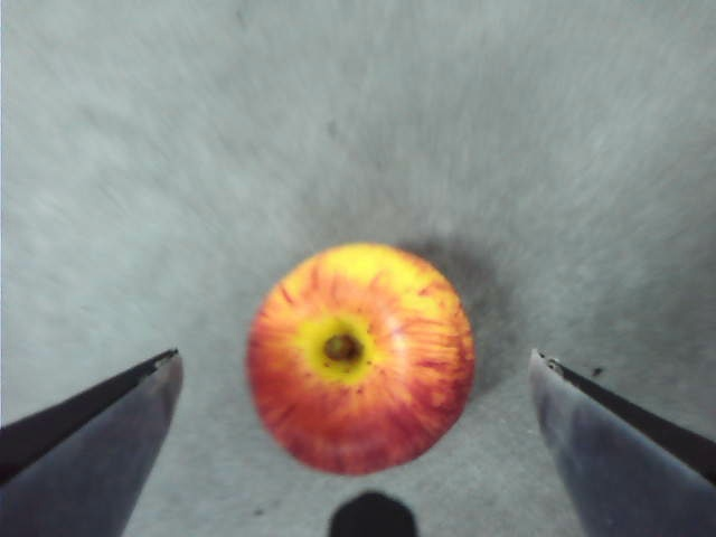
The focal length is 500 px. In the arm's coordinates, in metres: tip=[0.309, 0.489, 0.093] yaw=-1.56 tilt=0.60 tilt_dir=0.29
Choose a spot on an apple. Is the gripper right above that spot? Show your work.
Apple: pixel (360, 356)
Going straight down, the gripper lands at: (368, 364)
Offset right in the picture ≈ -0.003 m
Offset up in the picture ≈ 0.003 m
Picture right, in the arm's axes = (cos(yaw), sin(yaw)) = (cos(-1.56), sin(-1.56)) = (0.011, -1.000)
Picture up, in the arm's axes = (-sin(yaw), cos(yaw)) = (1.000, 0.011)
Move = offset right × picture right + offset up × picture up = -0.003 × (0.011, -1.000) + 0.003 × (1.000, 0.011) = (0.003, 0.003) m
Target = tip + move = (0.309, 0.489) + (0.003, 0.003) = (0.312, 0.492) m
Distance to move = √(0.003² + 0.003²) = 0.004 m
Lined up (within 0.02 m)? 0.004 < 0.02, so yes
